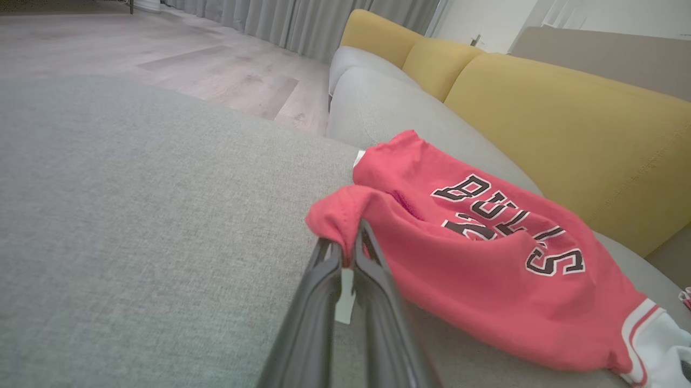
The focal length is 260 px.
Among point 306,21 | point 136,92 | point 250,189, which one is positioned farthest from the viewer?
point 306,21

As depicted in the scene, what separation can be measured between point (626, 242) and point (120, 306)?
986 mm

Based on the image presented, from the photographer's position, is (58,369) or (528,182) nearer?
(58,369)

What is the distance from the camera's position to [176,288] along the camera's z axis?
0.437ft

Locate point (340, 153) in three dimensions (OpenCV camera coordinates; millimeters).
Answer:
(-7, -67, 333)

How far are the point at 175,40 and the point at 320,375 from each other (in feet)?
8.115

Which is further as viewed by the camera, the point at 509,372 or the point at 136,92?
the point at 136,92

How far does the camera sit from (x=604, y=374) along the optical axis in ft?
0.615

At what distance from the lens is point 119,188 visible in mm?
169

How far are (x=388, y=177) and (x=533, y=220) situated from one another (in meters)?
0.154

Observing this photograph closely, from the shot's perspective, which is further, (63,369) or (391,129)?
(391,129)

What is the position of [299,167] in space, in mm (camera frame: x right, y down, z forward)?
(-46, -39, 264)

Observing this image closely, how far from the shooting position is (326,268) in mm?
79

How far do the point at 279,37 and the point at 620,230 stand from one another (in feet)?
11.543

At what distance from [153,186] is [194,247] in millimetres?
64

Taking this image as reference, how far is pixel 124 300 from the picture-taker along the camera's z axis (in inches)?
4.77

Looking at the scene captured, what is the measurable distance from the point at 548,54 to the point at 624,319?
156.9 cm

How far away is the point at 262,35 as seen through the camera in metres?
3.068

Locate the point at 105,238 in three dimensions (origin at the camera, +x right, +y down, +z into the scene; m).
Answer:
(-0.131, 0.018, 0.140)

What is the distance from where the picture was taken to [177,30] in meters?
2.069

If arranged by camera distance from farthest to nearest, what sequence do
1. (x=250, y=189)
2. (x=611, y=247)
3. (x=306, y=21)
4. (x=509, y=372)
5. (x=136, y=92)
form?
(x=306, y=21), (x=611, y=247), (x=136, y=92), (x=250, y=189), (x=509, y=372)

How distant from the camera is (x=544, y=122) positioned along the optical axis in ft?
2.726

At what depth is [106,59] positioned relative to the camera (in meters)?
1.197
